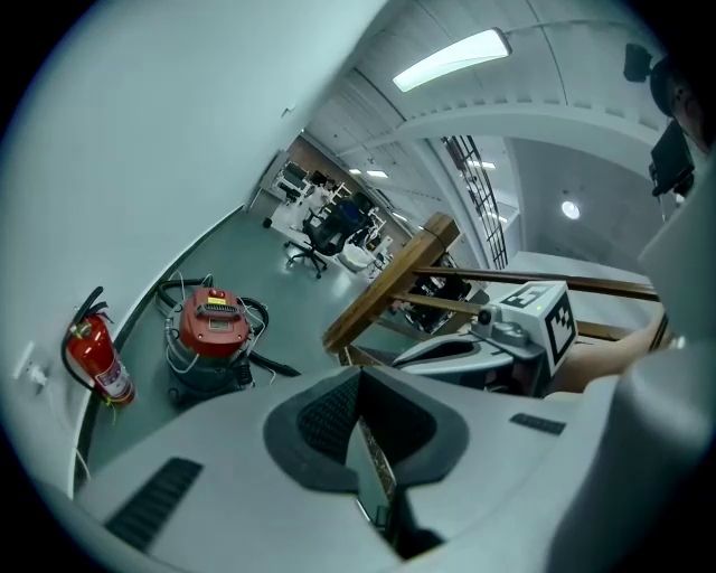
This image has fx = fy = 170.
From where this photo was taken, how far away is the point at column 272, row 310? Measure in centimetres. Number only.
Answer:
121
Which is the more distant of the point at column 311, row 369 and the point at column 327, row 351?
Answer:
point at column 327, row 351
Point to a vacuum, then give the depth in centimetres.
Answer:
column 214, row 329, 40 centimetres
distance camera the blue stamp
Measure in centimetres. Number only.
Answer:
Not visible
